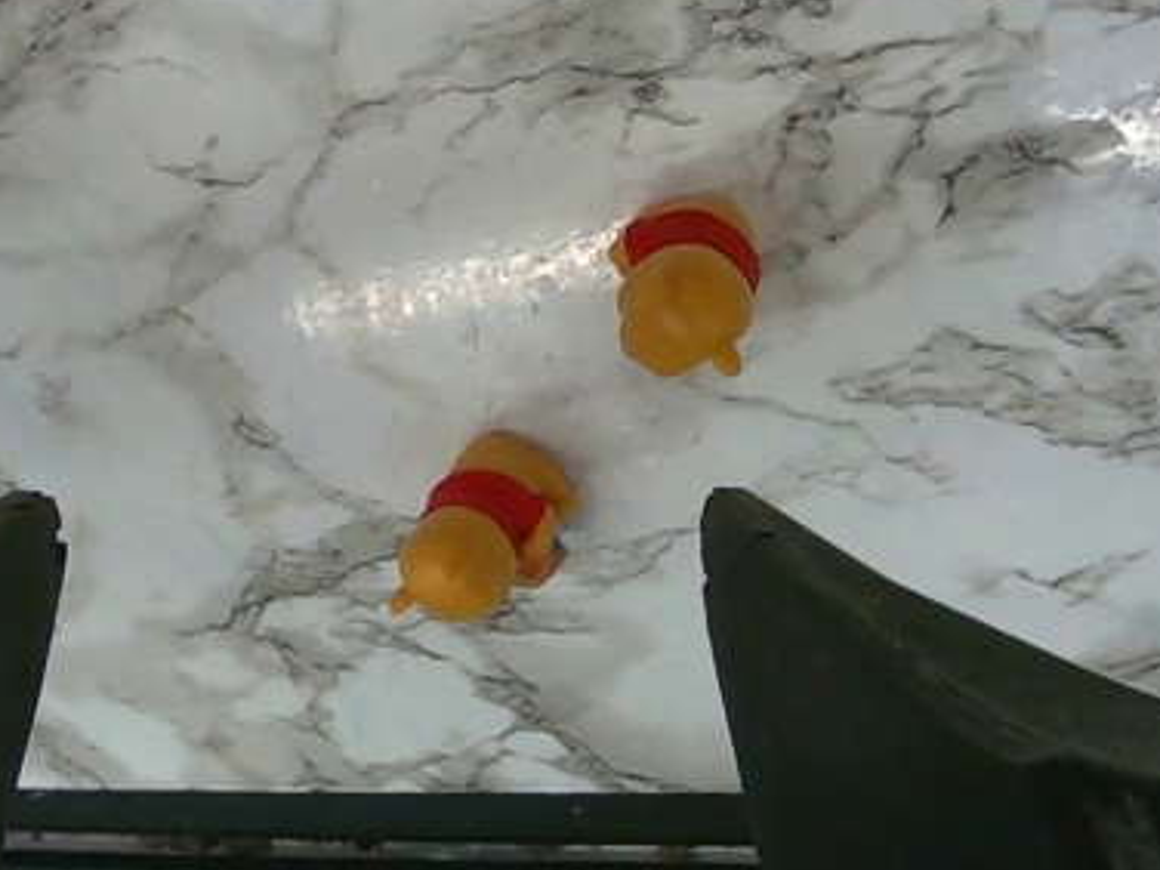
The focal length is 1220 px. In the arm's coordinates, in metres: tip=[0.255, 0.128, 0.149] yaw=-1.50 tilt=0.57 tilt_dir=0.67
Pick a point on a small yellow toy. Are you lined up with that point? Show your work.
Small yellow toy: at (488, 535)
Going straight down, the gripper lands at: (605, 215)
Error right in the image ≈ -0.016 m
Error up in the image ≈ -0.065 m
Image right, in the arm's axes = (cos(yaw), sin(yaw)) = (cos(-1.50), sin(-1.50)) = (0.071, -0.997)
Image up, in the arm's axes = (-sin(yaw), cos(yaw)) = (0.997, 0.071)
Move = error right × image right + error up × image up = -0.016 × (0.071, -0.997) + (-0.065) × (0.997, 0.071) = (-0.066, 0.011) m
New position = tip + move = (0.255, 0.128) + (-0.066, 0.011) = (0.189, 0.139) m
Length of the move = √((-0.066)² + 0.011²) = 0.067 m
Lined up (within 0.02 m)? 0.067 ≥ 0.02, so no
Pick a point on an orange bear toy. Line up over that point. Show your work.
Orange bear toy: at (686, 257)
Going straight down, the gripper lands at: (605, 215)
Error right in the image ≈ 0.023 m
Error up in the image ≈ 0.004 m
Image right, in the arm's axes = (cos(yaw), sin(yaw)) = (cos(-1.50), sin(-1.50)) = (0.071, -0.997)
Image up, in the arm's axes = (-sin(yaw), cos(yaw)) = (0.997, 0.071)
Move = error right × image right + error up × image up = 0.023 × (0.071, -0.997) + 0.004 × (0.997, 0.071) = (0.006, -0.023) m
New position = tip + move = (0.255, 0.128) + (0.006, -0.023) = (0.261, 0.105) m
Length of the move = √(0.006² + (-0.023)²) = 0.024 m
Lined up before the move (within 0.02 m)? 0.024 ≥ 0.02, so no
